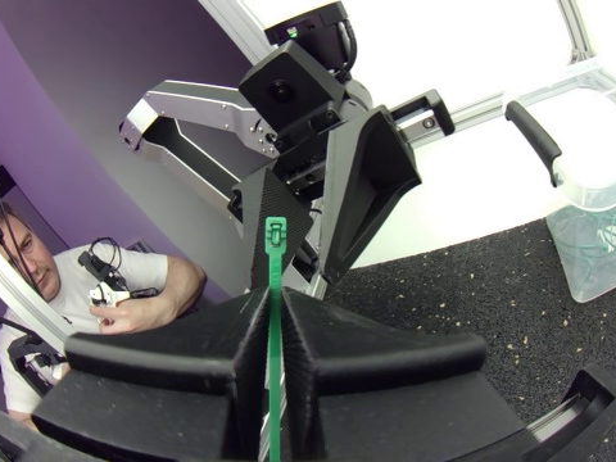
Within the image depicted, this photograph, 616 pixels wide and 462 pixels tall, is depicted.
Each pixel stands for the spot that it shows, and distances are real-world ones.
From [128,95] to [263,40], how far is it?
1.085 m

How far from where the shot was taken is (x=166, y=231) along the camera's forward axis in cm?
128.2

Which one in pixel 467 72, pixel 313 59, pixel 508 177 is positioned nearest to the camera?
pixel 313 59

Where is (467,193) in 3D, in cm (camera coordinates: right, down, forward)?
(27.4, -6.0, 44.2)

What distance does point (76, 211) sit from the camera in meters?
1.336

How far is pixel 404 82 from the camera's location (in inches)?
23.22

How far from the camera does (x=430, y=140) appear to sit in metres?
0.627

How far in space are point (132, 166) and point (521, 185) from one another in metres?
1.448

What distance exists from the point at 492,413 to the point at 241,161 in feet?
5.243

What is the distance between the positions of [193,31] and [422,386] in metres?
2.223

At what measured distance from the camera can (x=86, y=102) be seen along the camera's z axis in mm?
1013

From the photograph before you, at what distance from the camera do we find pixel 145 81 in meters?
1.278

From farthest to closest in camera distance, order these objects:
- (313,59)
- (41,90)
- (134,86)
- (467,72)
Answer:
(134,86), (41,90), (467,72), (313,59)

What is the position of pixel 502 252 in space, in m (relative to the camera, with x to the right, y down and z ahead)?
(0.251, 0.030, 0.314)

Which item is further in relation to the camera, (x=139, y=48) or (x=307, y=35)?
(x=139, y=48)

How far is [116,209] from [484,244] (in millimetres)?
1482

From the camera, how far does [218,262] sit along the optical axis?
1.492 m

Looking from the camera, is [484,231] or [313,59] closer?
[313,59]

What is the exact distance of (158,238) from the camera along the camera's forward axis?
128.3cm

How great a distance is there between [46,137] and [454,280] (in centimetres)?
175.2

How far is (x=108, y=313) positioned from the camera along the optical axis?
1.434ft

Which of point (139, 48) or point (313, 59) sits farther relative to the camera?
point (139, 48)

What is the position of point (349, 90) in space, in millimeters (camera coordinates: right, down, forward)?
(34, -107, 204)
